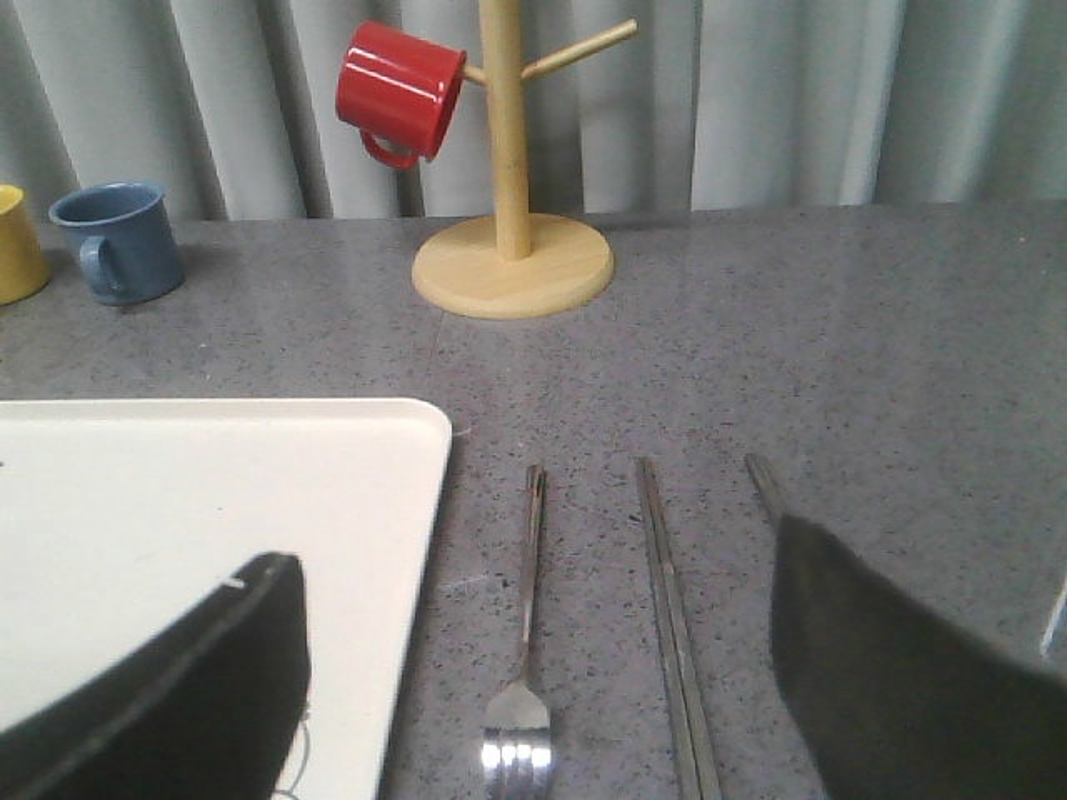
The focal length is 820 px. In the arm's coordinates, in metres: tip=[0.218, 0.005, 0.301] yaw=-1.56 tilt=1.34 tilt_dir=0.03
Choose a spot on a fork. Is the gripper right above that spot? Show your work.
Fork: at (525, 634)
Going straight down, the gripper lands: below the image
Offset right in the image ≈ -0.023 m
Offset up in the image ≈ 0.144 m
Image right, in the arm's axes = (cos(yaw), sin(yaw)) = (cos(-1.56), sin(-1.56)) = (0.011, -1.000)
Image up, in the arm's axes = (-sin(yaw), cos(yaw)) = (1.000, 0.011)
Move = offset right × image right + offset up × image up = -0.023 × (0.011, -1.000) + 0.144 × (1.000, 0.011) = (0.144, 0.025) m
Goal = tip + move = (0.218, 0.005) + (0.144, 0.025) = (0.362, 0.030) m
Length of the move = √(0.144² + 0.025²) = 0.146 m
Lined up (within 0.02 m)? 0.146 ≥ 0.02, so no
